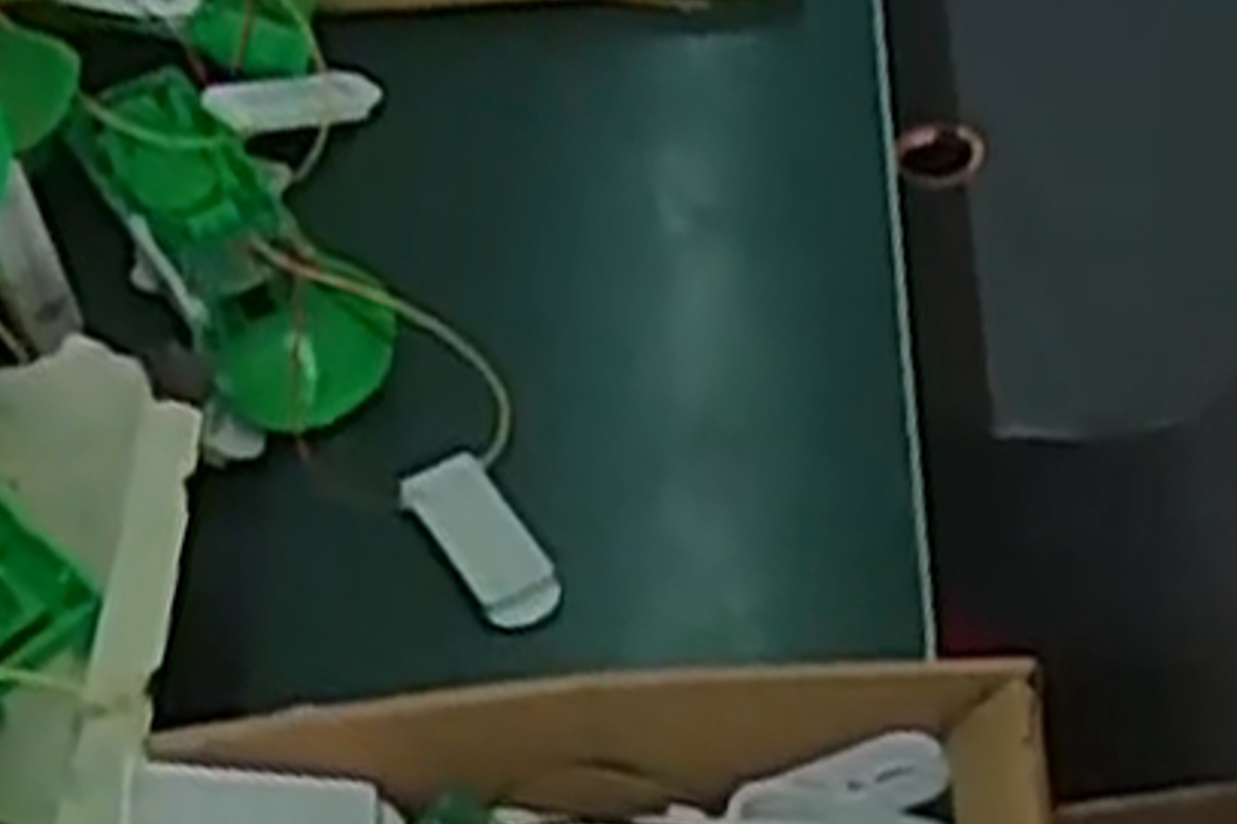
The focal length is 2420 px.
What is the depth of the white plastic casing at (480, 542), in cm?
61.6
